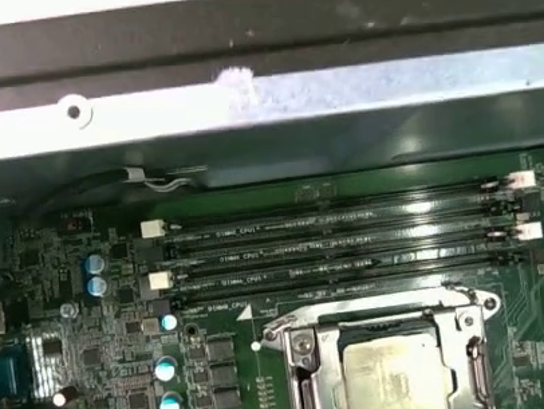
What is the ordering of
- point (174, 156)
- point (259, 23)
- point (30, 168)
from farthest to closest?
point (174, 156) → point (30, 168) → point (259, 23)

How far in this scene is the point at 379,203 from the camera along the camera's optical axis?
227 mm

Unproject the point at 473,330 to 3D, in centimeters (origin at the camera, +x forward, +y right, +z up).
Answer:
(22.3, 8.3, -5.2)

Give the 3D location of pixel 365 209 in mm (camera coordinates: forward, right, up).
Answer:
(226, 38, -3)

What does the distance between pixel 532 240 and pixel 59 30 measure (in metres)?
0.200

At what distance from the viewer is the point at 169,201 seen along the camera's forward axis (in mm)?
219

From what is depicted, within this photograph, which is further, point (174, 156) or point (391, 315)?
point (391, 315)

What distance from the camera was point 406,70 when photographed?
0.078 meters

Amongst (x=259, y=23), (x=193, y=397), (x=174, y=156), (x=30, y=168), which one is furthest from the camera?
(x=193, y=397)

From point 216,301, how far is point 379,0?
161mm

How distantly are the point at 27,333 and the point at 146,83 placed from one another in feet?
0.570

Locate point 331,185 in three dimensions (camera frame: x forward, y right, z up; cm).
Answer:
(22.6, 2.5, 0.8)

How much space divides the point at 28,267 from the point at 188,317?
0.229 feet

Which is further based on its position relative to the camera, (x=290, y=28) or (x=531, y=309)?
(x=531, y=309)

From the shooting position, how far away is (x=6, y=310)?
19.3cm

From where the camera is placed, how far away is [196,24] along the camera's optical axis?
0.075 metres

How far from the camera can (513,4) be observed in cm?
7.9

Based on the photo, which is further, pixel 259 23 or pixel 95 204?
pixel 95 204

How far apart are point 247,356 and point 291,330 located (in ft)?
0.071

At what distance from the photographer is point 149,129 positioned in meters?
0.074

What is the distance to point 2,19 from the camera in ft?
0.237

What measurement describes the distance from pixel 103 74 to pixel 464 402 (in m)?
0.203

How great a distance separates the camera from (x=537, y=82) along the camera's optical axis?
8.0 centimetres
